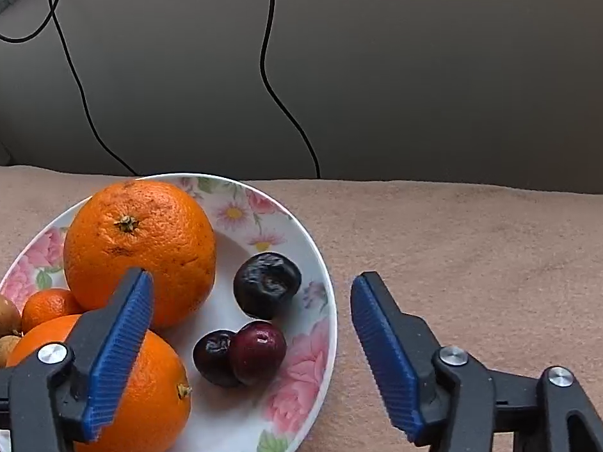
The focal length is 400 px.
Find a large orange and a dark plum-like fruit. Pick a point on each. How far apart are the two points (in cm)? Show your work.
Large orange: at (151, 240), depth ≈ 15.3 cm
Dark plum-like fruit: at (267, 285), depth ≈ 15.3 cm
Difference across the image ≈ 5.0 cm
Depth difference = 15.3 - 15.3 = 0.0 cm
Total distance = √(difference across the image² + depth difference²) = √(5.0² + 0.0²) = 5.0 cm
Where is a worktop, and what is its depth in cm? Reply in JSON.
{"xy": [535, 285], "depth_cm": 15.3}
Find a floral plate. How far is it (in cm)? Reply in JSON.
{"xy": [312, 327], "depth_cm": 14.3}
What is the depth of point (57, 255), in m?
0.20
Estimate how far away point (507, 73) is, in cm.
27.7
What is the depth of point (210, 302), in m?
0.18
